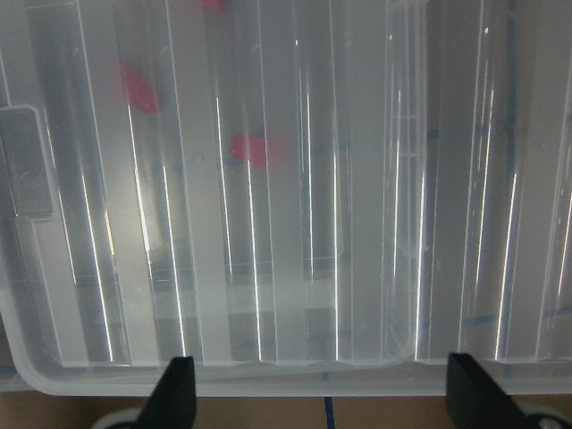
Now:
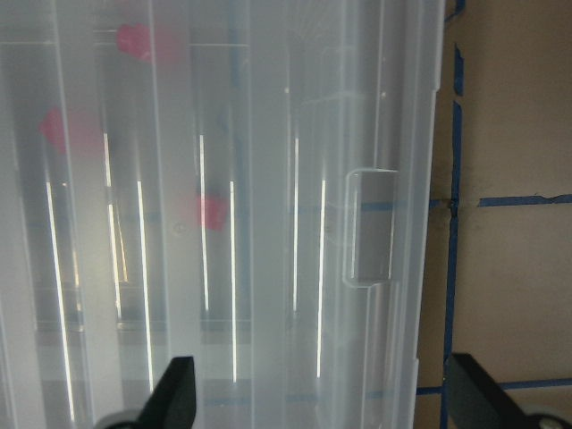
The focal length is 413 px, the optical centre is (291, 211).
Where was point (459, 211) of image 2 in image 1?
[517, 132]
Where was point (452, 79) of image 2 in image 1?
out of view
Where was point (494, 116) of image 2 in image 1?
[550, 29]
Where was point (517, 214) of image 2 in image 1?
out of view
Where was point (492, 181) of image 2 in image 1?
[550, 98]
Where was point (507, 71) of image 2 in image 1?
out of view
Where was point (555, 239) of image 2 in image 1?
out of view
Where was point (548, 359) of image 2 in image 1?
out of view
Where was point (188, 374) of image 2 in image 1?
on the gripper
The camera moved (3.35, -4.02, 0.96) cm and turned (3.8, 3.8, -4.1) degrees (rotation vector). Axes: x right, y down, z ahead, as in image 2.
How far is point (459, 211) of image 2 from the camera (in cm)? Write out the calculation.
Same point in image 1: (517, 132)
Lens distortion: small
Without the rotation = (517, 132) rotated by (-3.8, -3.8, 4.1) degrees = (485, 177)
Disparity in y = 177 - 211 = -34 px
Pixels from centre = 177 - 211 = -34 px
Depth = (focal length * move down - pixels from centre * move ahead) / disparity = (413 * (-4.02) - (-34) * 0.96) / (-34) = (-1660.26 - (-32.64)) / (-34) = -1627.62 / (-34) = 47.9 cm
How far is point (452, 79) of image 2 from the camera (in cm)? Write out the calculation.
Same point in image 1: out of view, so can't triangulate
Estimated depth ~ 44.8 cm
